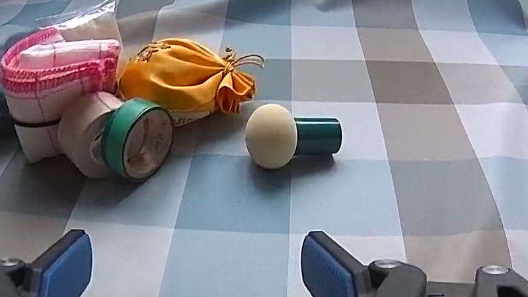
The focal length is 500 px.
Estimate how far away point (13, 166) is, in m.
0.316
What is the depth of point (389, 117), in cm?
33.2
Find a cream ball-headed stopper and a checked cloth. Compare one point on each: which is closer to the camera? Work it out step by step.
Cream ball-headed stopper: at (269, 129), depth: about 28.6 cm
Checked cloth: at (523, 102), depth: about 32.7 cm
Compare the depths: 28.6 < 32.7
Answer: cream ball-headed stopper
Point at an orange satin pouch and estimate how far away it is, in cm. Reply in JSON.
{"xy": [181, 75], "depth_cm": 31.7}
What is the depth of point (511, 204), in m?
0.251
